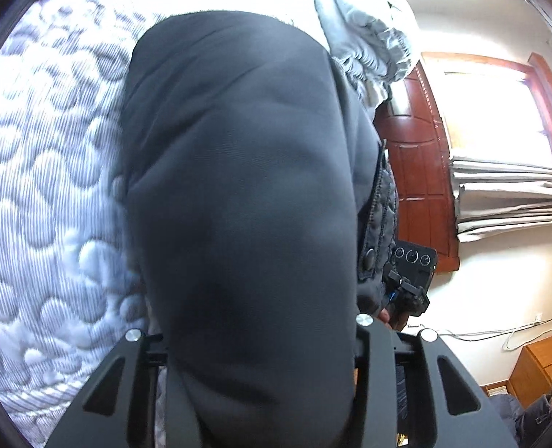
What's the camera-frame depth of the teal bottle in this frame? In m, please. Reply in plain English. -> The camera can't see the teal bottle from here.
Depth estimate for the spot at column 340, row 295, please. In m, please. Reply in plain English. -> Measured from the camera, the spot at column 340, row 295 is 0.066 m away.
